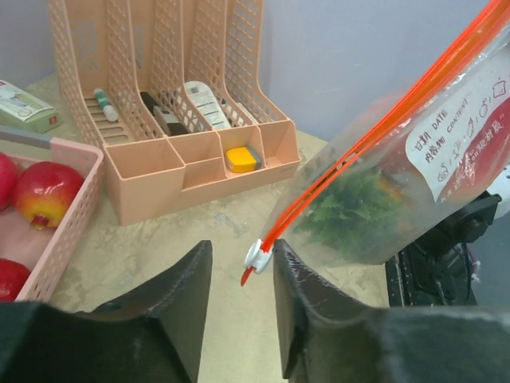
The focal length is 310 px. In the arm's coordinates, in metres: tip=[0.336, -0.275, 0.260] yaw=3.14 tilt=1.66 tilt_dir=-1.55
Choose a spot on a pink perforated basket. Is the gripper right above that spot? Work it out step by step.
Pink perforated basket: at (27, 251)
Where the gripper would land: below the picture
Error right in the picture ≈ -0.203 m
Error up in the picture ≈ 0.126 m
Picture right, in the arm's axes = (cos(yaw), sin(yaw)) = (cos(3.14), sin(3.14)) = (-1.000, 0.002)
Picture up, in the arm's axes = (-sin(yaw), cos(yaw)) = (-0.002, -1.000)
Move = error right · picture right + error up · picture up = -0.203 · (-1.000, 0.002) + 0.126 · (-0.002, -1.000) = (0.203, -0.126) m
Goal = tip + move = (0.336, -0.275) + (0.203, -0.126) = (0.539, -0.401) m
Distance to move = √(0.203² + (-0.126)²) = 0.239 m
Lined up (within 0.02 m)? 0.239 ≥ 0.02, so no
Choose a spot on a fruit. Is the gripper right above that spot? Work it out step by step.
Fruit: at (46, 189)
Where the gripper would land: below the picture
Error right in the picture ≈ -0.191 m
Error up in the picture ≈ 0.168 m
Picture right, in the arm's axes = (cos(yaw), sin(yaw)) = (cos(3.14), sin(3.14)) = (-1.000, 0.002)
Picture up, in the arm's axes = (-sin(yaw), cos(yaw)) = (-0.002, -1.000)
Move = error right · picture right + error up · picture up = -0.191 · (-1.000, 0.002) + 0.168 · (-0.002, -1.000) = (0.191, -0.168) m
Goal = tip + move = (0.336, -0.275) + (0.191, -0.168) = (0.527, -0.443) m
Distance to move = √(0.191² + (-0.168)²) = 0.254 m
Lined up (within 0.02 m)? 0.254 ≥ 0.02, so no
